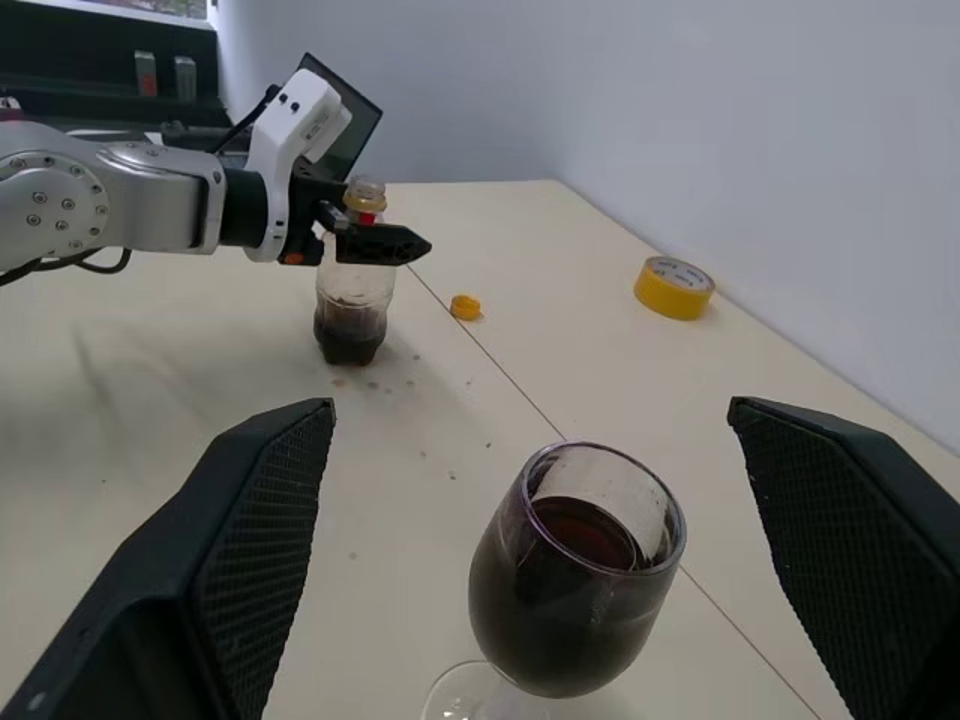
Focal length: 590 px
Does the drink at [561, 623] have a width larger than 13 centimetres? nope
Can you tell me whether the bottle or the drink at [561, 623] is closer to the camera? drink
